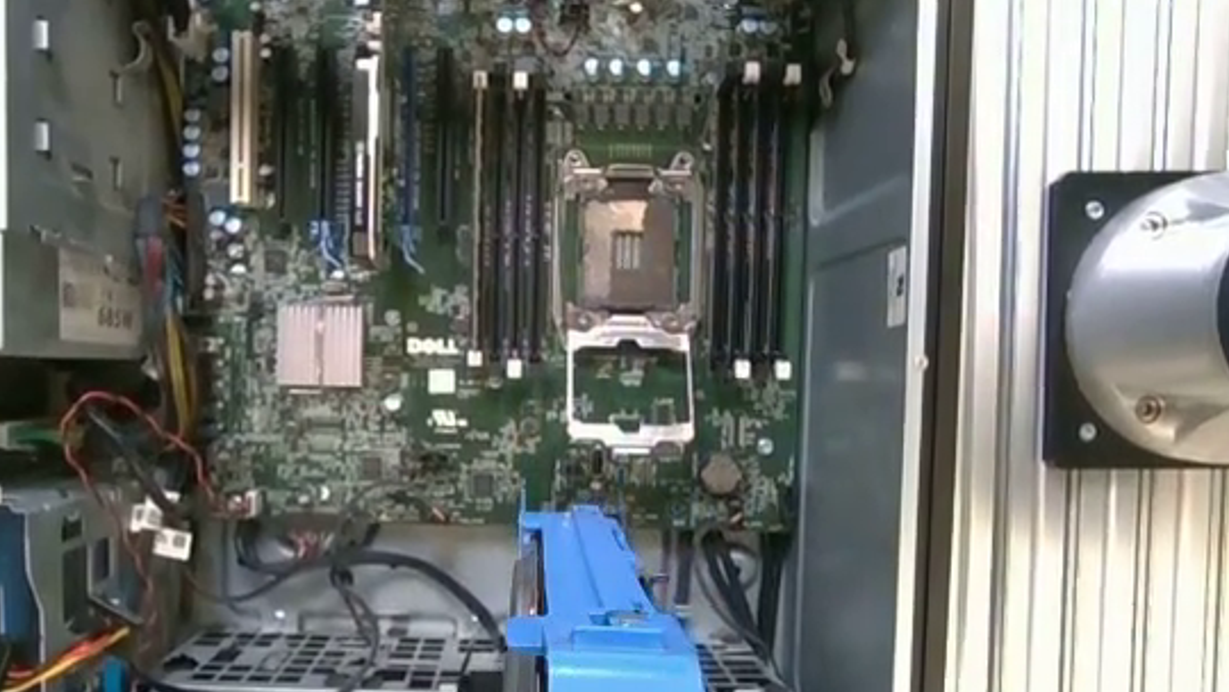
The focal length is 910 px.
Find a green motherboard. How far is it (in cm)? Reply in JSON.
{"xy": [499, 196], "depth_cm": 46.5}
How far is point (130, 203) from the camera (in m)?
0.424
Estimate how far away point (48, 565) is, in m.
0.356
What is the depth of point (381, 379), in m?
0.473
